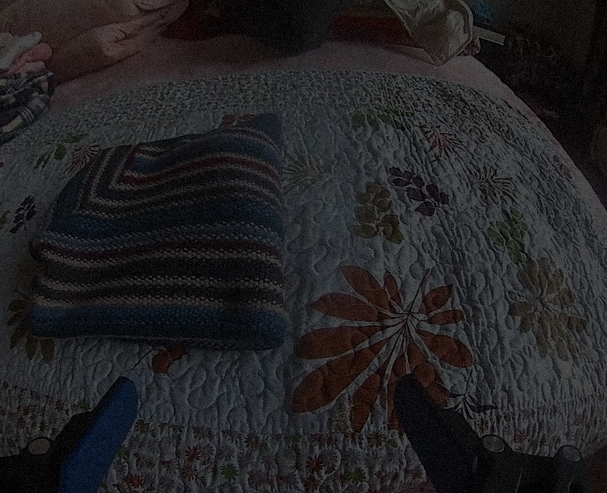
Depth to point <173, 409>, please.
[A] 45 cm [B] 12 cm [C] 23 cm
C
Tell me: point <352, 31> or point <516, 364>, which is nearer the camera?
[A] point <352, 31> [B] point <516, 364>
B
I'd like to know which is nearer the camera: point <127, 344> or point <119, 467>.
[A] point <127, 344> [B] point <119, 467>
B
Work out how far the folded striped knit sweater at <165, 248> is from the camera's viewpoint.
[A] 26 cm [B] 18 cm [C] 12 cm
A
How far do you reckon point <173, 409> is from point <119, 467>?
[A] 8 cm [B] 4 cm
A
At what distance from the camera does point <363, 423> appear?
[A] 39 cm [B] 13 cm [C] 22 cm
C
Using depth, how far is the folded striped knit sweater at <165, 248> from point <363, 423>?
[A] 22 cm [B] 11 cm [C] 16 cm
A
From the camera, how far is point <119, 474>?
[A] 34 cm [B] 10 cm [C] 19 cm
C
